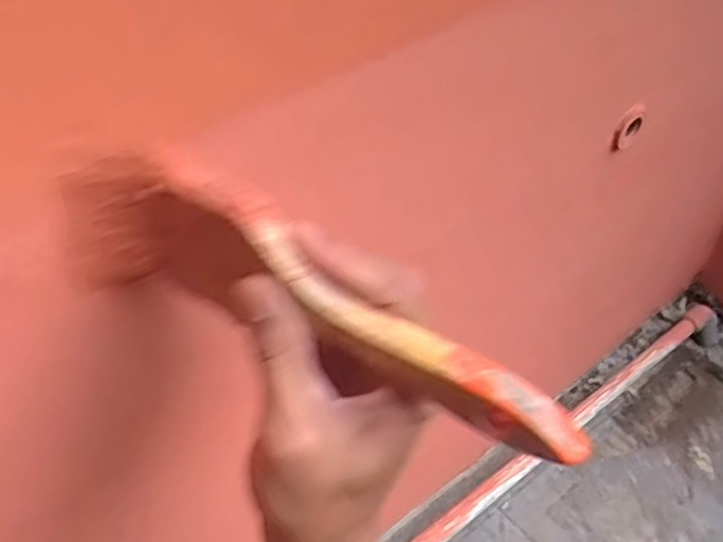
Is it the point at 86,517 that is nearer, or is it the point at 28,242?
the point at 28,242

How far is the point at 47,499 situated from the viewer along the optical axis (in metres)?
0.37

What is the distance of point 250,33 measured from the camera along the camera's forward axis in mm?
1131

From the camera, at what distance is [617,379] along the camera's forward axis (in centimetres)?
93.4

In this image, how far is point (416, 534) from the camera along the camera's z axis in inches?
31.11

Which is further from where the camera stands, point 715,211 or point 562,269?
point 562,269

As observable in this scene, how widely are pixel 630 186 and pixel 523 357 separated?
1.537 feet

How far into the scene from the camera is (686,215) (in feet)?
3.40

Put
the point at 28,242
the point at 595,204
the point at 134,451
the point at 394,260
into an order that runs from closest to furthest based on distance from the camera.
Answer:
the point at 28,242 → the point at 134,451 → the point at 595,204 → the point at 394,260

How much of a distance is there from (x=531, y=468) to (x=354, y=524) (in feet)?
1.92

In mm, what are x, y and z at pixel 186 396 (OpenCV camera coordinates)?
(-90, 64, 392)

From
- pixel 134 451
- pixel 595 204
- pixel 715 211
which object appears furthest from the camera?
pixel 595 204

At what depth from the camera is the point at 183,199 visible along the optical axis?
0.852 ft

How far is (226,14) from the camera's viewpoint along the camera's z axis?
3.696ft

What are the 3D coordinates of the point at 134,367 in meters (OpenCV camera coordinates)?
(-0.107, 0.046, 0.360)

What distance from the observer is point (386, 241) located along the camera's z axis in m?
1.38

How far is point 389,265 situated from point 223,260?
1.15 metres

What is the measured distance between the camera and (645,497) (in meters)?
0.86

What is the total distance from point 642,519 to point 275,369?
0.71 m

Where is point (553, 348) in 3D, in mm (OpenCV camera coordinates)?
(345, 140, 1375)

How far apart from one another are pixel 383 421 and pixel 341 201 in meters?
1.12

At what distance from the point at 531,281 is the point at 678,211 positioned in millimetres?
312

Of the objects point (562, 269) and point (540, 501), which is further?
point (562, 269)
